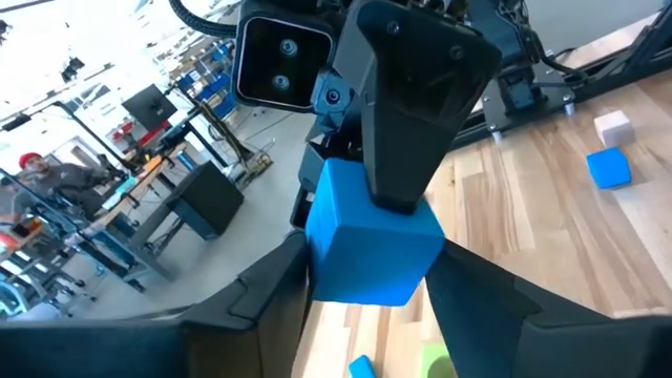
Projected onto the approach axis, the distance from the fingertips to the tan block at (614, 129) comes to 31.0 centimeters.
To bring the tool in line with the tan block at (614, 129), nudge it right.
